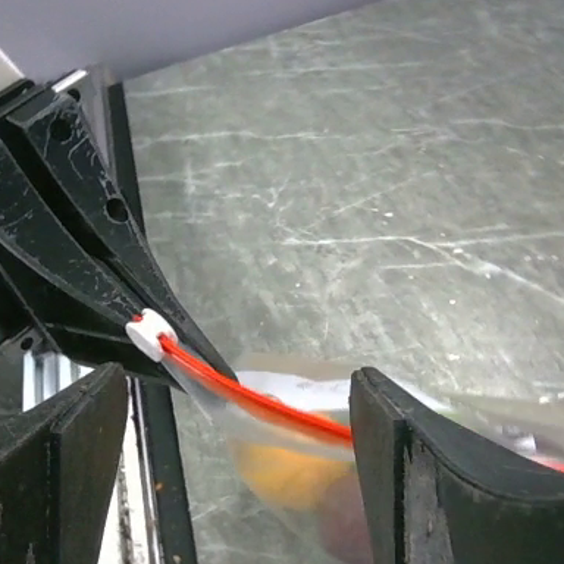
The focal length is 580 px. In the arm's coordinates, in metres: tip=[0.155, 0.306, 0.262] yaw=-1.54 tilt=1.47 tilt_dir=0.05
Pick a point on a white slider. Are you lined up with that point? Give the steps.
White slider: at (147, 326)
Where the gripper would land if it went straight down: (278, 437)
Gap right in the picture ≈ -0.038 m
Gap up in the picture ≈ 0.030 m
Picture right, in the arm's axes = (cos(yaw), sin(yaw)) = (cos(-1.54), sin(-1.54)) = (0.031, -1.000)
Picture up, in the arm's axes = (-sin(yaw), cos(yaw)) = (1.000, 0.031)
Move = gap right * picture right + gap up * picture up = -0.038 * (0.031, -1.000) + 0.030 * (1.000, 0.031) = (0.029, 0.039) m
New position = tip + move = (0.155, 0.306) + (0.029, 0.039) = (0.184, 0.345) m
Length of the move = sqrt(0.029^2 + 0.039^2) = 0.049 m
Lined up (within 0.02 m)? 0.049 >= 0.02, so no
